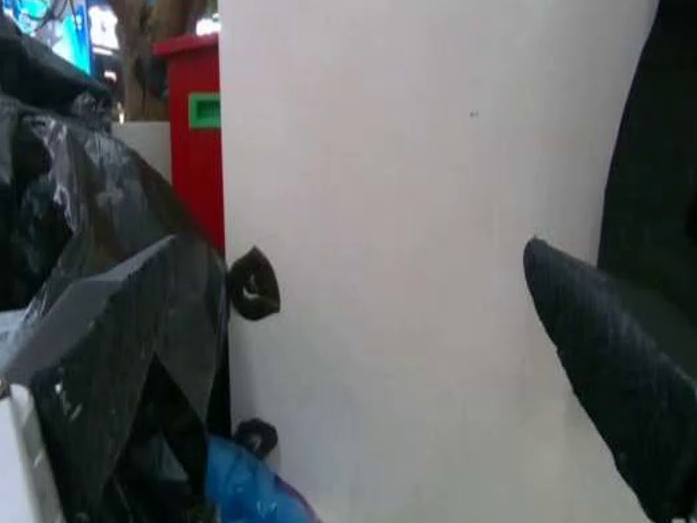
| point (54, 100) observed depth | 0.680 m |
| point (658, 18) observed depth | 0.338 m |
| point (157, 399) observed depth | 0.344 m |
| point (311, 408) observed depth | 0.515 m |
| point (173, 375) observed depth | 0.338 m |
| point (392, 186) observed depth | 0.456 m |
